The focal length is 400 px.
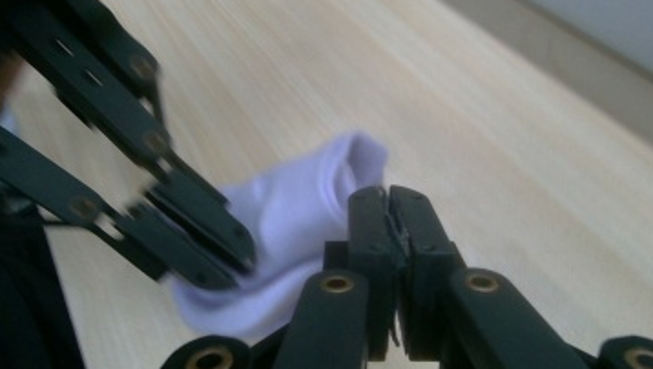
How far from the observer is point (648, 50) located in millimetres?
164

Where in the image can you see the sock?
[310,192]

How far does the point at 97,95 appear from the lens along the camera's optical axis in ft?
0.375

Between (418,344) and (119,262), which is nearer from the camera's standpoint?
(418,344)

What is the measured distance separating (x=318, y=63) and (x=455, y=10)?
0.082m

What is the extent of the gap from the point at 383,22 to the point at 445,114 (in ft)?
0.236

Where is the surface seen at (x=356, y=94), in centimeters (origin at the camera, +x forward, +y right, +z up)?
(20.1, 1.6, 4.6)

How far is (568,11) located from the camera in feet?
0.613

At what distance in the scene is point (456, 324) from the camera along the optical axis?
6.1cm

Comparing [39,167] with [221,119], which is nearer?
[39,167]

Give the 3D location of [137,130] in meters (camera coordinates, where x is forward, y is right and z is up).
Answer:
(0.118, -0.054, 0.016)

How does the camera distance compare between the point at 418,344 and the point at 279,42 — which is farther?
the point at 279,42

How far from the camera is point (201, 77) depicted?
0.741 ft

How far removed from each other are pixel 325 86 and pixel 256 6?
8.3cm

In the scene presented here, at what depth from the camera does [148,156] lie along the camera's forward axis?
0.119 m

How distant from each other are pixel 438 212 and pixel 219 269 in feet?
0.301

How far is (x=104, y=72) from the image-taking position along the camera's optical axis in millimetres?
116

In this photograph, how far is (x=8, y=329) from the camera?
0.274m
